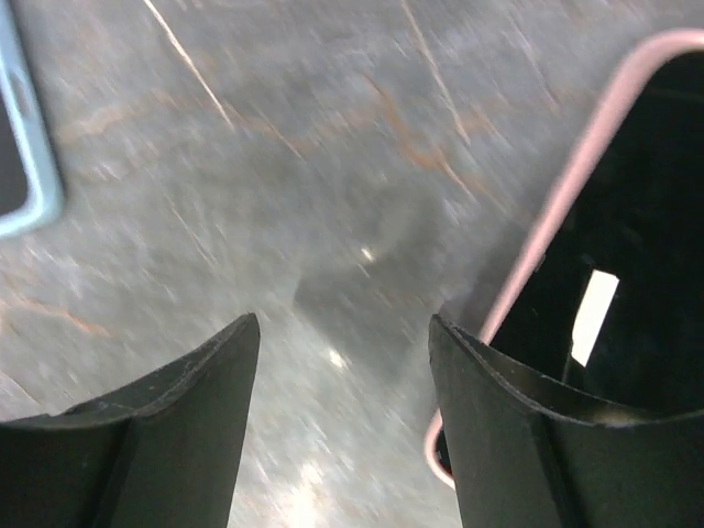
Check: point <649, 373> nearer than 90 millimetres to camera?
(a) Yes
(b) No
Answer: (b)
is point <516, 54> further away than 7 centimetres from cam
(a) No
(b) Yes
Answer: (b)
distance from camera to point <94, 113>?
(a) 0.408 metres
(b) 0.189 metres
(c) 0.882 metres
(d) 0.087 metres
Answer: (b)
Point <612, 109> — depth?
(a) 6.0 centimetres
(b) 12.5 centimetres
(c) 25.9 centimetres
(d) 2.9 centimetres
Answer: (b)
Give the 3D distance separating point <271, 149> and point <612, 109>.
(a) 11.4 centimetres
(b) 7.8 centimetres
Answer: (a)
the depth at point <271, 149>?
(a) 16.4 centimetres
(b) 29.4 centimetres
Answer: (a)
